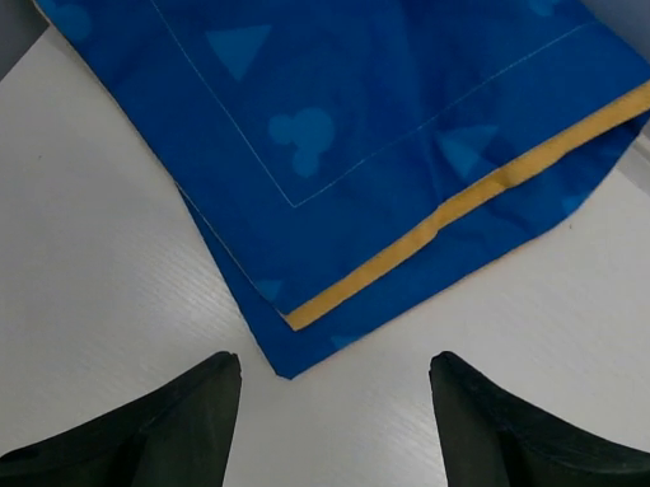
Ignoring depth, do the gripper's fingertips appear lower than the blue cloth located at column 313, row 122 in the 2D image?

Yes.

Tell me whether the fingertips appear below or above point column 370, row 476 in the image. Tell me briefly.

The fingertips appear above point column 370, row 476 in the image.

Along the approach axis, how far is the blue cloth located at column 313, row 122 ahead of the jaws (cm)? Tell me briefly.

Around 17 centimeters to go.

